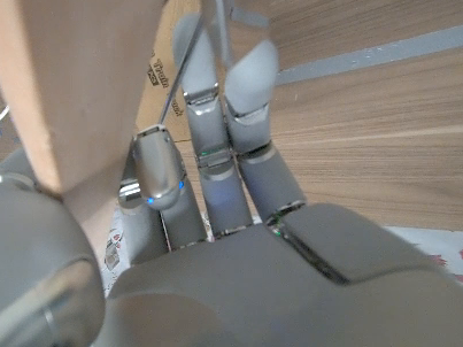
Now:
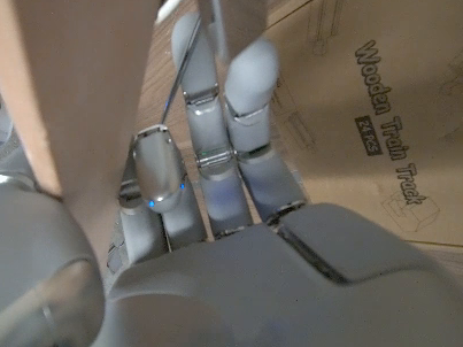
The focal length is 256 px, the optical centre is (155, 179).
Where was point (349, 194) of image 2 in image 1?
[153, 113]
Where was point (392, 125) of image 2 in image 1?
[159, 63]
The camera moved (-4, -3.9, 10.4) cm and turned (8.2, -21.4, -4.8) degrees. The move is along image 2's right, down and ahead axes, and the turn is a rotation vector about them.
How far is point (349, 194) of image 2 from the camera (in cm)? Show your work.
Same point in image 1: (153, 113)
Lens distortion: small, but non-square pixels can throw off triangulation
Depth ≈ 22.1 cm
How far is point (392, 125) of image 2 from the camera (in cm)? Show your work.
Same point in image 1: (159, 63)
Lens distortion: small, but non-square pixels can throw off triangulation
Depth ≈ 17.2 cm
